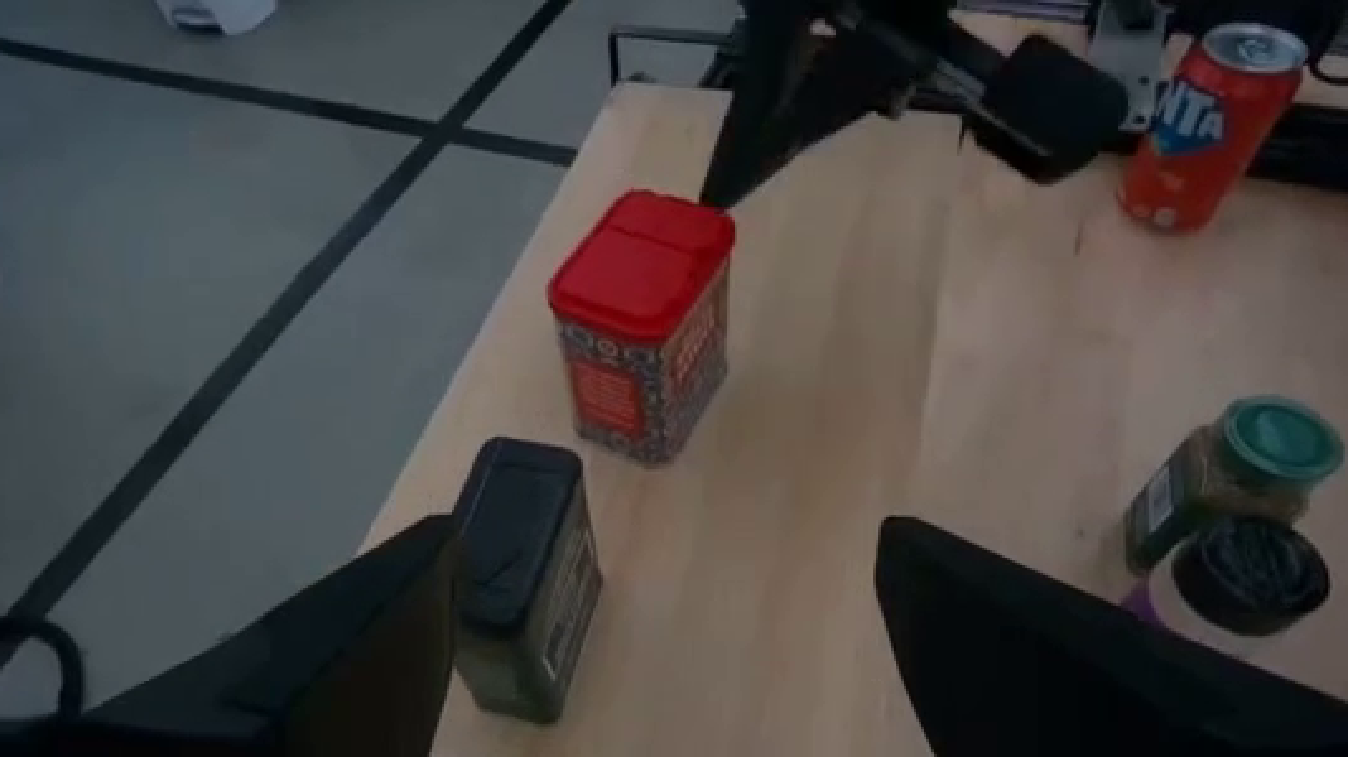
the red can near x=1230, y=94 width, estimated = 7 centimetres
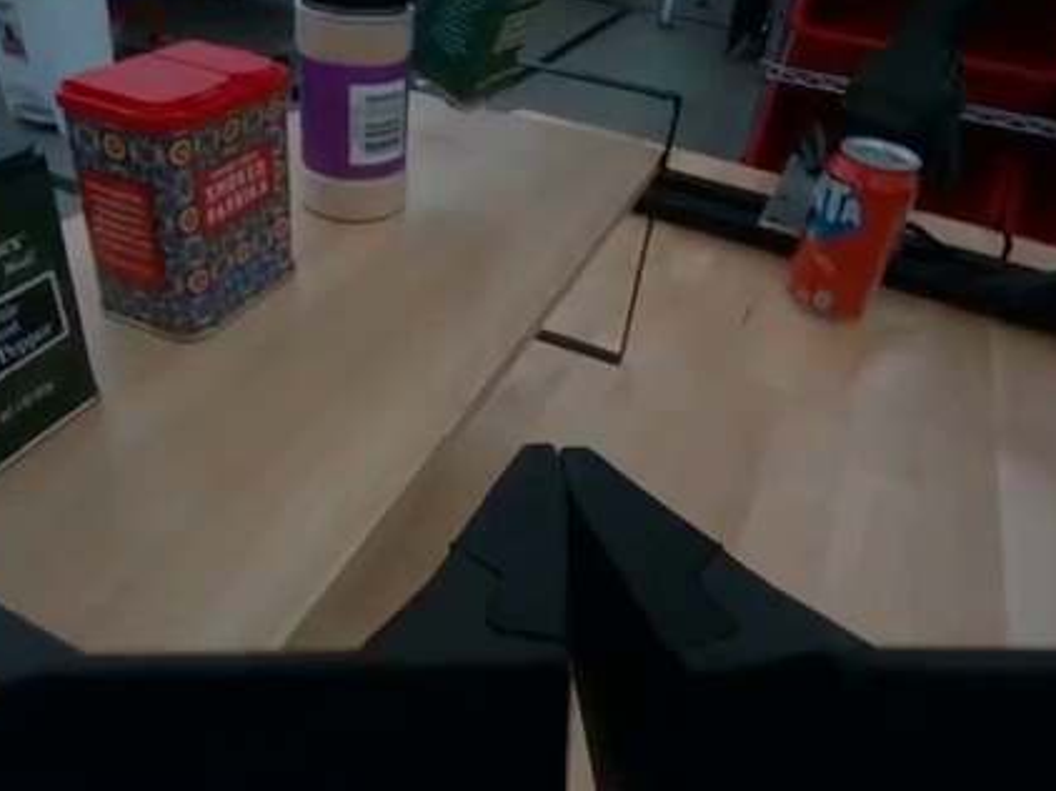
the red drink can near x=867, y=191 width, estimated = 6 centimetres
